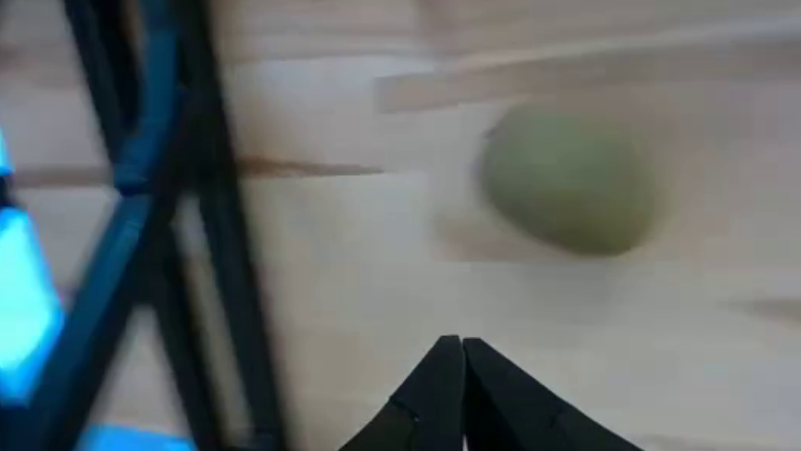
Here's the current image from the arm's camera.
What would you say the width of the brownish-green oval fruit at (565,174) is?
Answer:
5 centimeters.
